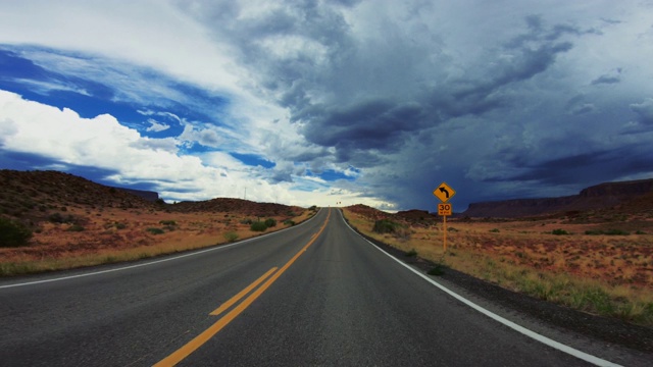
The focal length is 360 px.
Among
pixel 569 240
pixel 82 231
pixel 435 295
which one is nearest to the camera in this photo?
pixel 435 295

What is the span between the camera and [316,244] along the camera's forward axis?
2272 cm

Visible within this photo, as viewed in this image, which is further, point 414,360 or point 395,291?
point 395,291

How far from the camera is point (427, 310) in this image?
21.0 feet

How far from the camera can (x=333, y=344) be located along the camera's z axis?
4477 millimetres

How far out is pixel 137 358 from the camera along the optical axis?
387 centimetres

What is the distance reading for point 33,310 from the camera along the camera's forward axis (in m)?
5.87

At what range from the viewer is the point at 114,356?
3.93m

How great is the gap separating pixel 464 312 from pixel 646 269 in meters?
20.2

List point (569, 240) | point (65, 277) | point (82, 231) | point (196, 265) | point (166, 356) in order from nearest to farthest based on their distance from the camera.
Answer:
point (166, 356), point (65, 277), point (196, 265), point (82, 231), point (569, 240)

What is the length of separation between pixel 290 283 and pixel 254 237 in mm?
21770

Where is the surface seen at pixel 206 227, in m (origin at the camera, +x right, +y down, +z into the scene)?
(-13.99, 5.18, 41.62)

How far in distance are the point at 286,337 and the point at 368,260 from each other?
10.5m

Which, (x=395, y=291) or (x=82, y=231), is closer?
(x=395, y=291)

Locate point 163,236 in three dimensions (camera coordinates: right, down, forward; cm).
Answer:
(-1406, 454, 3083)

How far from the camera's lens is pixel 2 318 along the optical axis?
5.36m

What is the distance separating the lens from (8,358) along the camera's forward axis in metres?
3.83

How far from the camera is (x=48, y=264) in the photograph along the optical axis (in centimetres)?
1141

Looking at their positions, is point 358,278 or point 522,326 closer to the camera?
point 522,326

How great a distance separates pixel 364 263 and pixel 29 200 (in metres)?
52.1

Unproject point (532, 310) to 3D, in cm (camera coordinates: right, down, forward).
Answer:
(381, 236, 662)

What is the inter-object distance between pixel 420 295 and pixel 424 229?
48.7m

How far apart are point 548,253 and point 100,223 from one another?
44.0 m
